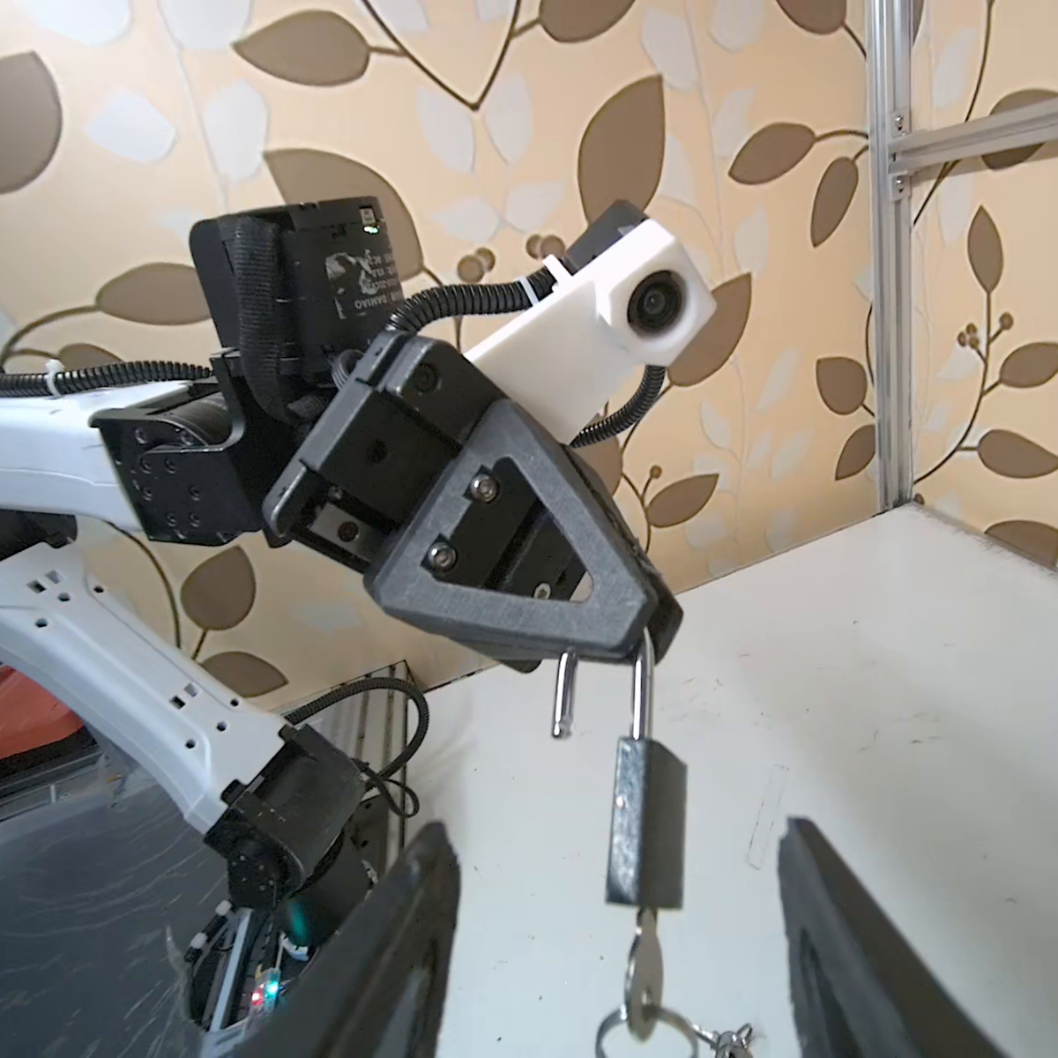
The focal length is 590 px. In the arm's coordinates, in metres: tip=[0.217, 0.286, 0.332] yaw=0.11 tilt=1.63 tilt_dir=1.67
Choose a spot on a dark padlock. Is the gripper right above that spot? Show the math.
Dark padlock: pixel (647, 825)
Spot straight below the gripper: below the picture
Gap right in the picture ≈ 0.005 m
Gap up in the picture ≈ 0.016 m
Picture right, in the arm's axes = (cos(yaw), sin(yaw)) = (cos(0.11), sin(0.11)) = (0.994, 0.110)
Picture up, in the arm's axes = (-sin(yaw), cos(yaw)) = (-0.110, 0.994)
Move = gap right * picture right + gap up * picture up = 0.005 * (0.994, 0.110) + 0.016 * (-0.110, 0.994) = (0.003, 0.016) m
Target = tip + move = (0.217, 0.286) + (0.003, 0.016) = (0.220, 0.302) m
Length of the move = sqrt(0.003^2 + 0.016^2) = 0.016 m
Lined up (within 0.02 m)? 0.016 < 0.02, so yes
